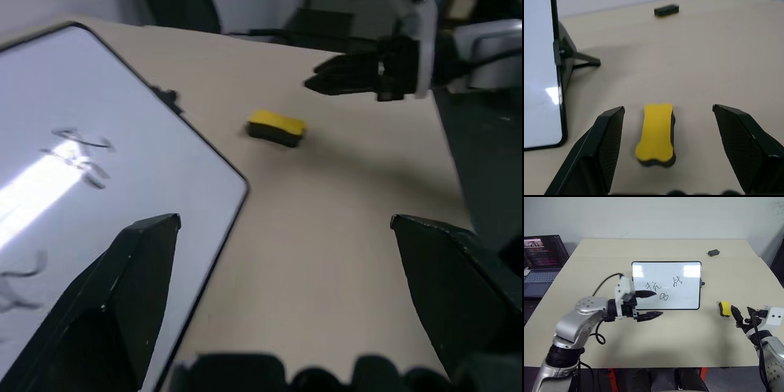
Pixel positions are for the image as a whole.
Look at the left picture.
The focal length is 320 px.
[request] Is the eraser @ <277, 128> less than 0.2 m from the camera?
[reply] No.
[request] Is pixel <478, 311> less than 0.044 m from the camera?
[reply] No.
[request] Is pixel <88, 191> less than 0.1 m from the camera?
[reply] No.
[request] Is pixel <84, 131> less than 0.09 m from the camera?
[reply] No.
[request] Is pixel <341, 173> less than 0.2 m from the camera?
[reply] No.
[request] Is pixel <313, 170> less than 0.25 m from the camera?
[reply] No.
